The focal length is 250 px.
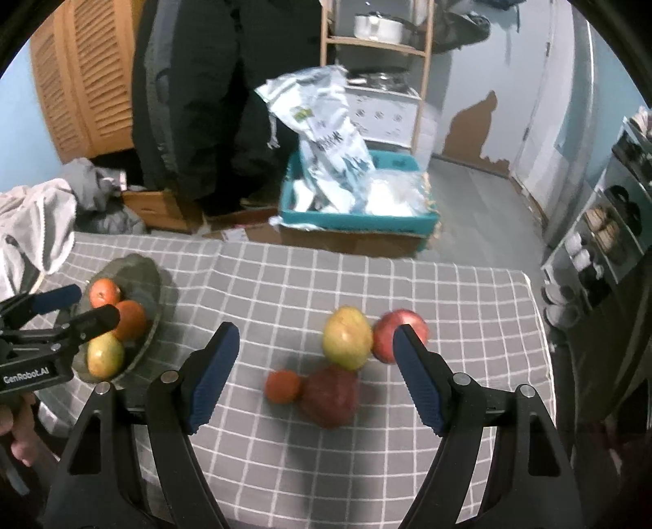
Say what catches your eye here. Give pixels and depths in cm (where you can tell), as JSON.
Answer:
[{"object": "glass plate", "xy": [157, 281]}, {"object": "dark apple", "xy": [331, 395], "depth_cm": 23.5}]

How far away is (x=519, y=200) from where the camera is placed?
120.8 centimetres

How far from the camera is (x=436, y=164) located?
4.554 ft

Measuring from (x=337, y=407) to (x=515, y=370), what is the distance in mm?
290

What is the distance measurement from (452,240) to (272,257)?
2.894ft

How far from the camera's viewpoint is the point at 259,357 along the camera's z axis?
0.316m

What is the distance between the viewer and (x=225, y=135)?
56.3 cm

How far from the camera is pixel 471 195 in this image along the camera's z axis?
1.191 metres

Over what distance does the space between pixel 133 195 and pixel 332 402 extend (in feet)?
3.452

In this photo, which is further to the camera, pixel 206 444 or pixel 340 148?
pixel 340 148

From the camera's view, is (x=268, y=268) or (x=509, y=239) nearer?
(x=268, y=268)

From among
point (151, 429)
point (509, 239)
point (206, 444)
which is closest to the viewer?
point (151, 429)

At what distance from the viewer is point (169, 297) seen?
0.367 meters

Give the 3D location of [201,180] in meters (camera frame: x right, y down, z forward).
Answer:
(-0.292, -0.214, 0.577)

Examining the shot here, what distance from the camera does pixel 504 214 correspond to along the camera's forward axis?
1.109m

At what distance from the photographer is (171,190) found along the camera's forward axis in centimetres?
78.6

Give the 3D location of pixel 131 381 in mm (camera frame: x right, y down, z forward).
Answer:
(-280, 180, 274)

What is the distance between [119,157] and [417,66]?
50.81 inches
